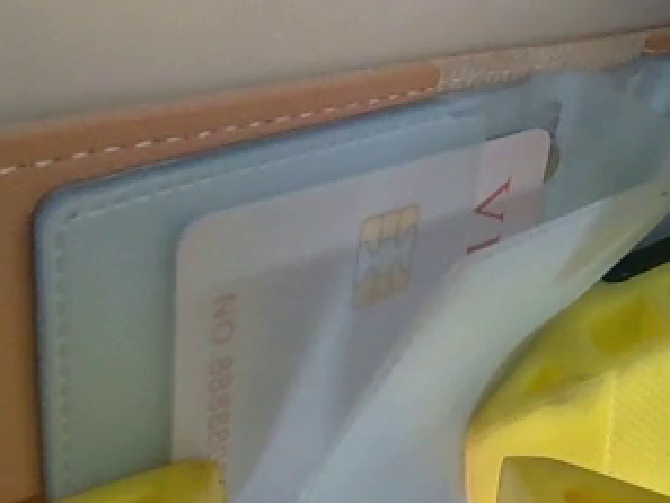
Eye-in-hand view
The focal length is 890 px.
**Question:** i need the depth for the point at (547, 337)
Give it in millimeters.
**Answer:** 132mm

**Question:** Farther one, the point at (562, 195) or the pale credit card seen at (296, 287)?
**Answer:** the point at (562, 195)

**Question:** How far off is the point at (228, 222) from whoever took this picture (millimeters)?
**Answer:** 86mm

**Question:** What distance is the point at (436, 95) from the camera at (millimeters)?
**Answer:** 99mm

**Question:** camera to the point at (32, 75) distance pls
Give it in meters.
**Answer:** 0.070m

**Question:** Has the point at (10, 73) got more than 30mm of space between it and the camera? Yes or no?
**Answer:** yes

